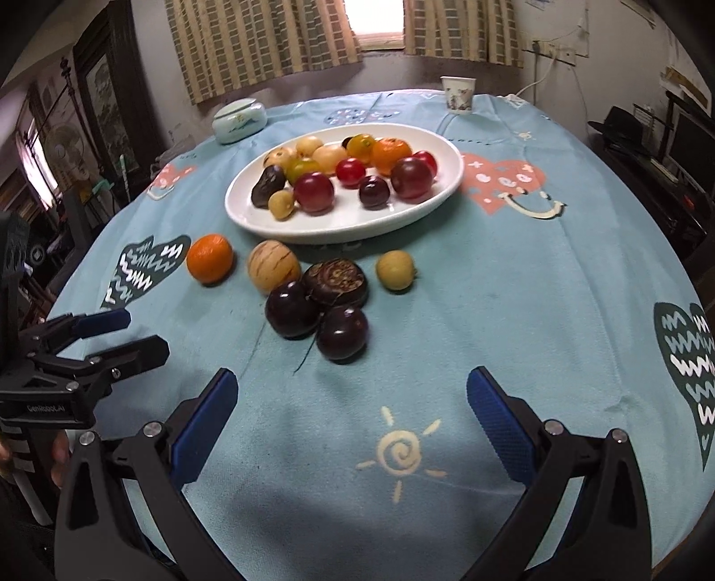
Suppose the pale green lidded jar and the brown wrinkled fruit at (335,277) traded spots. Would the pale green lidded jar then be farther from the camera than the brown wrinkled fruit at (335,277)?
no

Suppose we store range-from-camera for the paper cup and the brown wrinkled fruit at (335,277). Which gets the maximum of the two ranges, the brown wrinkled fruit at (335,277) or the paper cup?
the paper cup

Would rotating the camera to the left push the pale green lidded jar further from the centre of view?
no

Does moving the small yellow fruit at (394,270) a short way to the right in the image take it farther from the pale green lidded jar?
yes

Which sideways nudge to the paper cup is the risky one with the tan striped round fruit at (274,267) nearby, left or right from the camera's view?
left

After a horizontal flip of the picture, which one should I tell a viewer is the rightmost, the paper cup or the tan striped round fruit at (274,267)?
the tan striped round fruit

